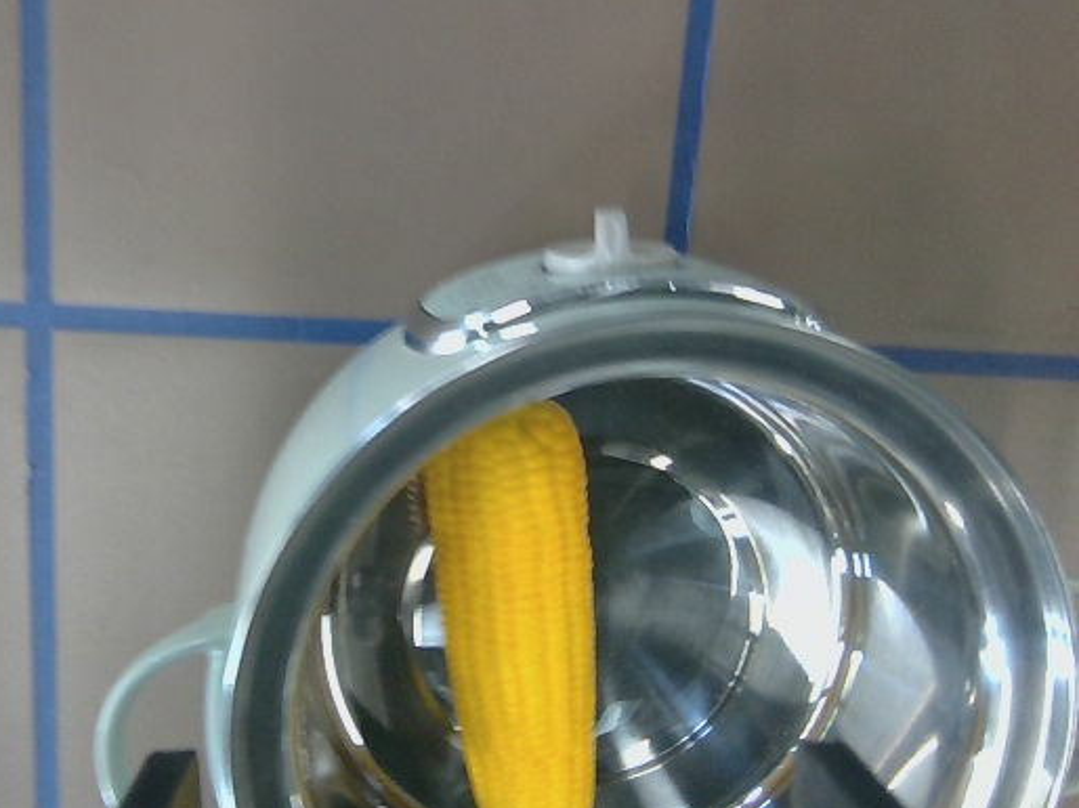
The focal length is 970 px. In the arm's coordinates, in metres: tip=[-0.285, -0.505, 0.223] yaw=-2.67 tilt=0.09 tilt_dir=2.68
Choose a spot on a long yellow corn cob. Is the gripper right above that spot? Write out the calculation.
Long yellow corn cob: at (506, 494)
Where the gripper would land: (427, 523)
Error right in the picture ≈ 0.023 m
Error up in the picture ≈ 0.011 m
Picture right, in the arm's axes = (cos(yaw), sin(yaw)) = (cos(-2.67), sin(-2.67)) = (-0.891, -0.454)
Picture up, in the arm's axes = (-sin(yaw), cos(yaw)) = (0.454, -0.891)
Move = error right · picture right + error up · picture up = 0.023 · (-0.891, -0.454) + 0.011 · (0.454, -0.891) = (-0.015, -0.020) m
New position = tip + move = (-0.285, -0.505) + (-0.015, -0.020) = (-0.300, -0.525) m
Distance to move = √((-0.015)² + (-0.020)²) = 0.025 m
Lined up (within 0.02 m)? 0.025 ≥ 0.02, so no
